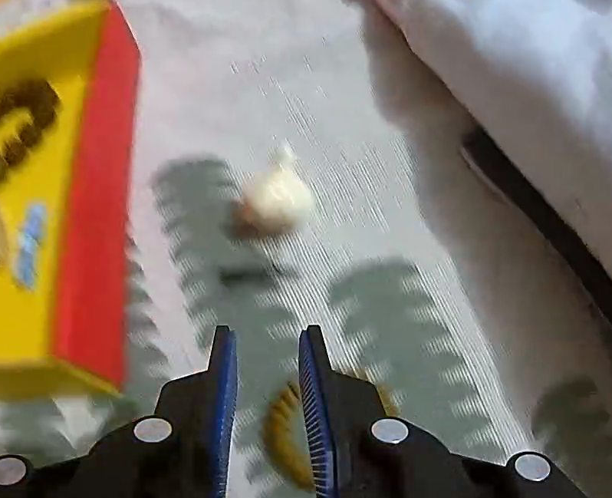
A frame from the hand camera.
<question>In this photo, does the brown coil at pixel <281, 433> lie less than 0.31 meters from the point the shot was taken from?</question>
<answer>yes</answer>
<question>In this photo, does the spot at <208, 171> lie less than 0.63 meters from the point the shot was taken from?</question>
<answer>yes</answer>
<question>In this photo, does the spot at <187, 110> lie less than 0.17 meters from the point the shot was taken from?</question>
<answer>no</answer>
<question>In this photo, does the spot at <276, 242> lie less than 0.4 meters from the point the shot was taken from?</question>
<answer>yes</answer>
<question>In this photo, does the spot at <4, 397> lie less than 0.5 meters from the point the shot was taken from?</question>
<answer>yes</answer>
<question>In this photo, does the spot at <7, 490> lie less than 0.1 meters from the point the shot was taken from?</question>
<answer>yes</answer>
